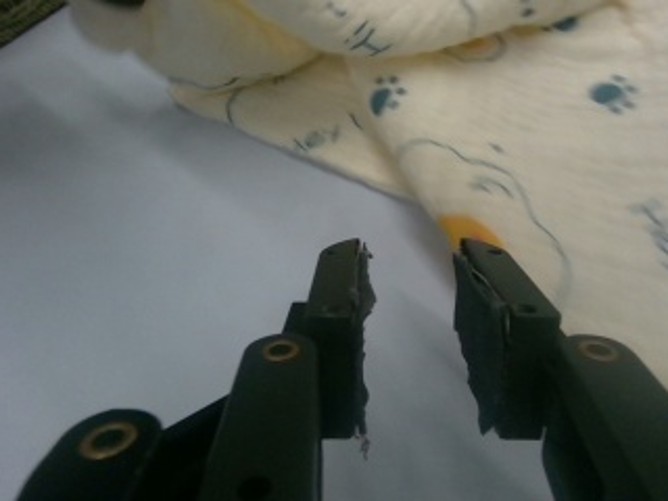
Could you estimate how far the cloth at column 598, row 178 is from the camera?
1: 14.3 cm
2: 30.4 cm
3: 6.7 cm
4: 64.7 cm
1

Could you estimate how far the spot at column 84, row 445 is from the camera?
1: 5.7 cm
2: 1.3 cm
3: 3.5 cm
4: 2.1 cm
1

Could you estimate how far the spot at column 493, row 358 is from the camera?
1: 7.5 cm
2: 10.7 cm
1

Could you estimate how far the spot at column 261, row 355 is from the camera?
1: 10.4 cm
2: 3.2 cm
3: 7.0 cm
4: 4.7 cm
3

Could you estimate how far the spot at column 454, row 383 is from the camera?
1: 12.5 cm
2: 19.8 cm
1

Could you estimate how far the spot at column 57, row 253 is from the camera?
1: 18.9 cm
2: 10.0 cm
1

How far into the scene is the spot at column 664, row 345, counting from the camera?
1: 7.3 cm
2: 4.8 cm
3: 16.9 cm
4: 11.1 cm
4

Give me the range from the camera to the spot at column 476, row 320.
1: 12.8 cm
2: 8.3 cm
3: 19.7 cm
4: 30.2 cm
2

